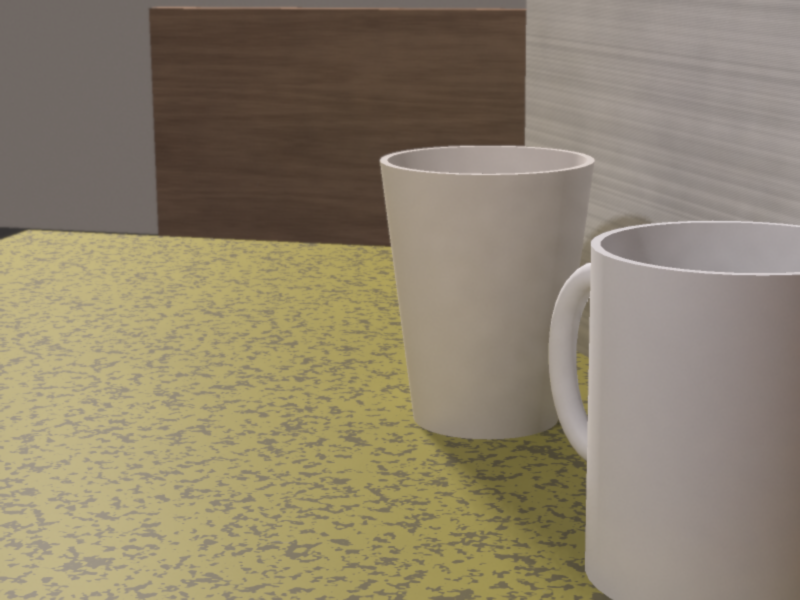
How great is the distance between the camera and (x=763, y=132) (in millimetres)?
627

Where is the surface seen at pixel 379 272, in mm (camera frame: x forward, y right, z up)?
(1002, -13, 17)

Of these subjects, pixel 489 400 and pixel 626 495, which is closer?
pixel 626 495

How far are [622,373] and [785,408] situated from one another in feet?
0.163

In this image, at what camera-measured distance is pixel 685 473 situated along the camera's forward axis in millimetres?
479

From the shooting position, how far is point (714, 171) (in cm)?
66.5

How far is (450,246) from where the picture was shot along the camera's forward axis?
2.112 feet

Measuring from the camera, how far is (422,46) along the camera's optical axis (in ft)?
4.268

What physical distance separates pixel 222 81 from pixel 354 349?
0.592m

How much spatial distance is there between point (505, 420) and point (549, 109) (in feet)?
0.700

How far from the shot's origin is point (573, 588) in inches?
20.29

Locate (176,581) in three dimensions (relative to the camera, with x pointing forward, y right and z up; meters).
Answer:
(0.523, -0.073, -0.092)

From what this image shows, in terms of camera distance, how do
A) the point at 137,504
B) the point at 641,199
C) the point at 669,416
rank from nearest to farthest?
1. the point at 669,416
2. the point at 137,504
3. the point at 641,199

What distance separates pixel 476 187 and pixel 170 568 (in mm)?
197

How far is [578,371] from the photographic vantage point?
0.771 meters

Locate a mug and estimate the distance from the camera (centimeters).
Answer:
[687,409], 47.5 centimeters

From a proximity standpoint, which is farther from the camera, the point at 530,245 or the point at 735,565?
the point at 530,245

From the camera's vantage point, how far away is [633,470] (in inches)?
19.30
